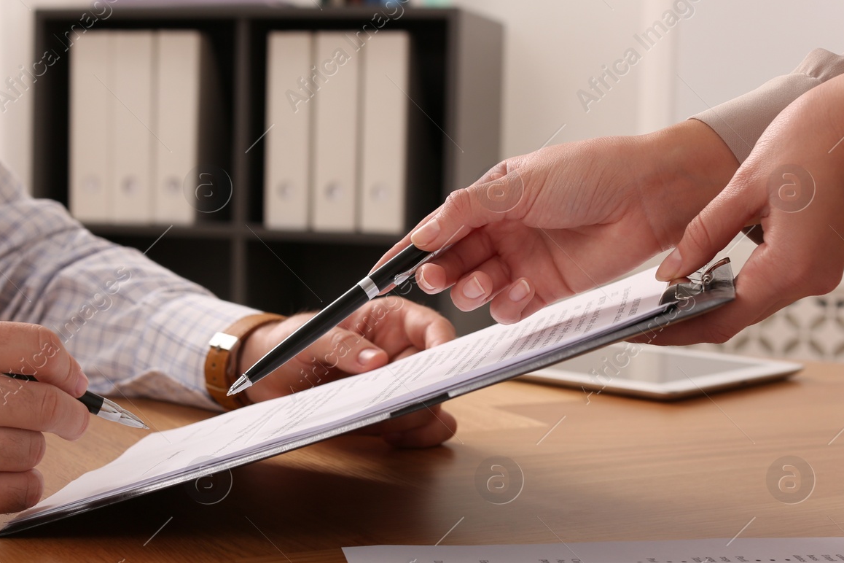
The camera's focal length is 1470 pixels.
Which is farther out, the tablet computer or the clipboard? tablet computer
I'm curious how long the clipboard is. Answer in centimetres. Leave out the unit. 27.8
